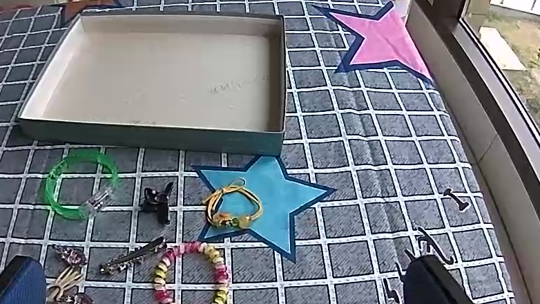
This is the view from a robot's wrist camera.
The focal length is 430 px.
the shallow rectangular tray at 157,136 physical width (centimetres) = 29.9
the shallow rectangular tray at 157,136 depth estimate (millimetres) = 425
